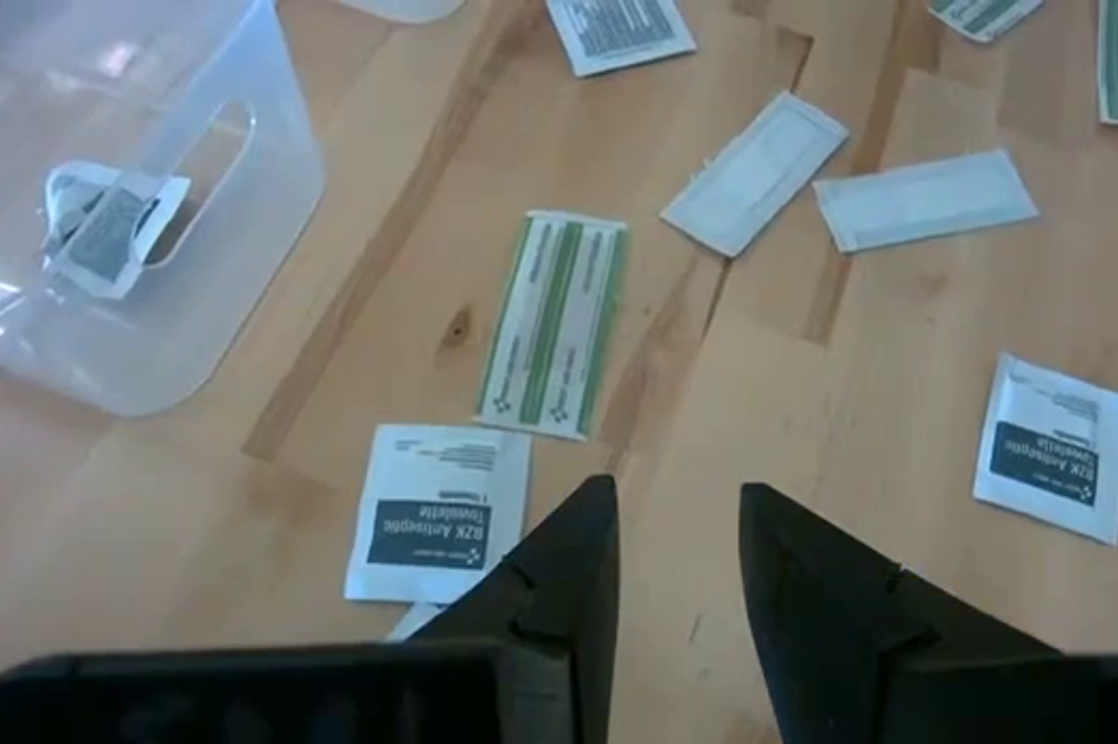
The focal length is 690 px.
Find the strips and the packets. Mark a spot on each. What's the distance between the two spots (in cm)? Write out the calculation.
Strips: at (557, 320), depth ≈ 25.1 cm
Packets: at (1050, 446), depth ≈ 24.1 cm
Offset across the image ≈ 18.0 cm
Depth offset = 25.1 - 24.1 = 1.0 cm
Distance = √(offset across the image² + depth offset²) = √(18.0² + 1.0²) = 18.0 cm
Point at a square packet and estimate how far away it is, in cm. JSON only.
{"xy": [438, 512], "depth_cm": 22.1}
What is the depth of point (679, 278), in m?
0.26
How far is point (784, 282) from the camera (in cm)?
26.3
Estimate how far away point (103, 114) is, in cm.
27.7
